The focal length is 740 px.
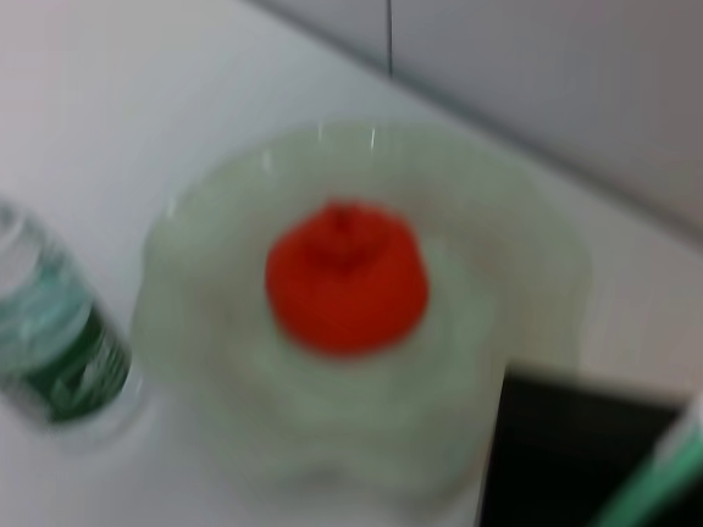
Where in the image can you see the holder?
(552, 462)

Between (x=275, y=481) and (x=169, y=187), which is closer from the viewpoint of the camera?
(x=275, y=481)

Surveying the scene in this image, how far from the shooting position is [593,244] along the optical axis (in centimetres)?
42.8

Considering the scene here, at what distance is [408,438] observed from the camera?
1.186 feet

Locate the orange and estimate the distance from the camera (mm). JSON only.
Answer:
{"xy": [347, 277], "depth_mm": 356}

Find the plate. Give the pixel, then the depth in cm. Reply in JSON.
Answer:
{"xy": [503, 254], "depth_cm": 39.6}

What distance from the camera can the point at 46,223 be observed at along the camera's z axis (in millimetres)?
465

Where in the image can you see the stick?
(656,473)

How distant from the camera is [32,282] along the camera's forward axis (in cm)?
28.7

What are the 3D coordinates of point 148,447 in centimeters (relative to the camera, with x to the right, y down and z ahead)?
(-10.1, 9.1, 37.1)

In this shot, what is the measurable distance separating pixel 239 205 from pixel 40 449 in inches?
6.27

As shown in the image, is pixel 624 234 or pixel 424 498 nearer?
pixel 424 498

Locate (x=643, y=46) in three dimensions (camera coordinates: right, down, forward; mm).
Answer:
(149, -111, 379)

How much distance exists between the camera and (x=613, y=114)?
42.0 cm

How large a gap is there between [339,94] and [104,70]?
0.179 meters

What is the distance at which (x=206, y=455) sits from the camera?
36.6cm

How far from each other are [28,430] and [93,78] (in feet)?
0.910

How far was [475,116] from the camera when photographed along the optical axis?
50.2 centimetres

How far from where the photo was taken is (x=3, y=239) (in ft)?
0.899

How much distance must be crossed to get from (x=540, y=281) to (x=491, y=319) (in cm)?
3.3

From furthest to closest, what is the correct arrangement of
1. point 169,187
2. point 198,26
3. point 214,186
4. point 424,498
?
point 198,26
point 169,187
point 214,186
point 424,498

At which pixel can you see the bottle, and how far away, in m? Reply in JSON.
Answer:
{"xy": [39, 340], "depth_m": 0.301}
